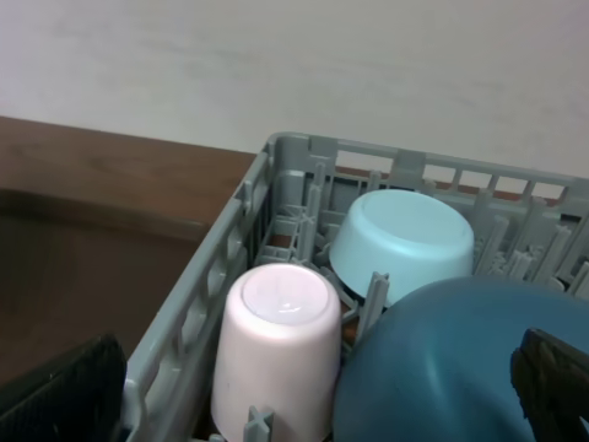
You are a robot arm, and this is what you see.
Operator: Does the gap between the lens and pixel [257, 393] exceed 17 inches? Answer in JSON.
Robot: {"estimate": false}
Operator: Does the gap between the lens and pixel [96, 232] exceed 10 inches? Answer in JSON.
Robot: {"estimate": true}
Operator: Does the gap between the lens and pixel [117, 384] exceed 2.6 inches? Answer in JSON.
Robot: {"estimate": true}
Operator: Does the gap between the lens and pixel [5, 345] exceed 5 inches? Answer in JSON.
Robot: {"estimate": true}
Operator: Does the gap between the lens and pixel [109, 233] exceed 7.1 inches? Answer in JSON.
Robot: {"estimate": true}
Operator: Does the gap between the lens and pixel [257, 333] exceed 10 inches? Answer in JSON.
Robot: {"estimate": false}
